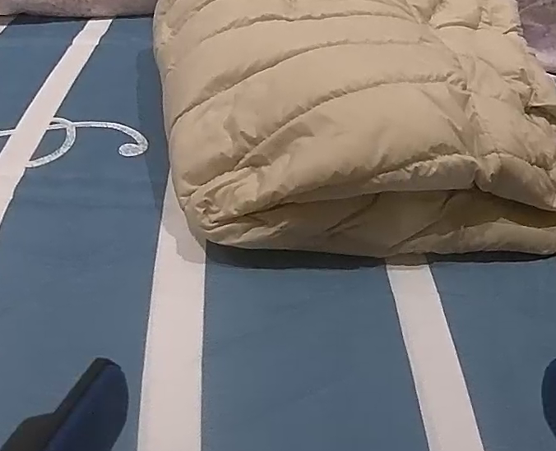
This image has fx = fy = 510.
Of the surface at (11, 360) and the surface at (522, 250), the camera is farther from the surface at (522, 250).
Of the surface at (91, 121) and the surface at (451, 290), the camera is farther from the surface at (91, 121).
Of the surface at (209, 142) and the surface at (236, 12), the camera is farther from the surface at (236, 12).
